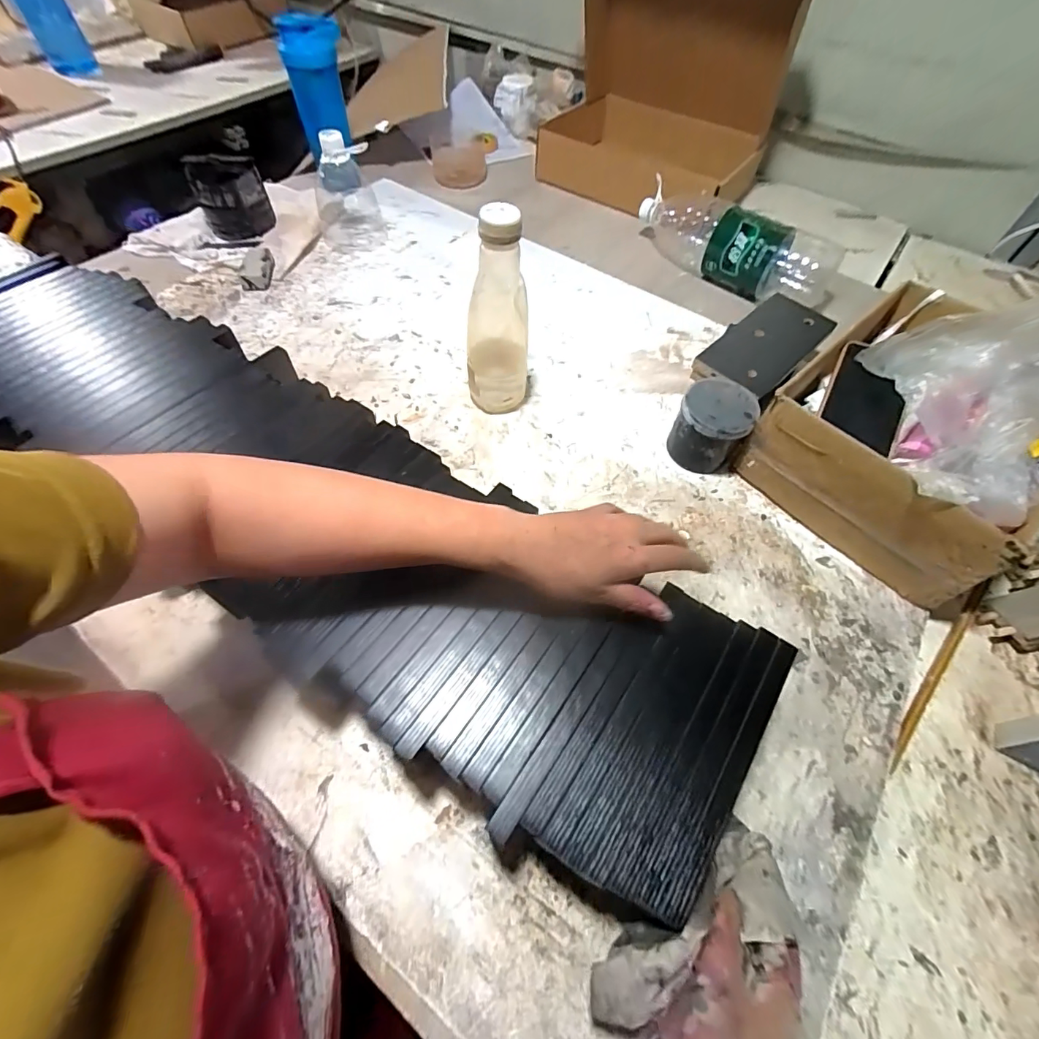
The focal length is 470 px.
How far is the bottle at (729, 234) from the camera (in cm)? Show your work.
Edges: (638, 209), (830, 284)
Physical size ~ 33.0 cm
Size in pixels = sqrt((830 - 638)**2 + (284 - 209)**2) = 206 px
Depth = focal length * physical size / size in pixels = 470 * 33.0 / 206 = 75.3 cm
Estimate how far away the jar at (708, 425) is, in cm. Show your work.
Edges: (733, 381), (692, 472)
Physical size ~ 11.9 cm
Size in pixels = sqrt((733 - 692)**2 + (472 - 381)**2) = 100 px
Depth = focal length * physical size / size in pixels = 470 * 11.9 / 100 = 55.9 cm
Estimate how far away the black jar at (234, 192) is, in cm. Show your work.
Edges: (212, 153), (251, 240)
Physical size ~ 15.2 cm
Size in pixels = sqrt((251 - 212)**2 + (240 - 153)**2) = 95 px
Depth = focal length * physical size / size in pixels = 470 * 15.2 / 95 = 75.2 cm
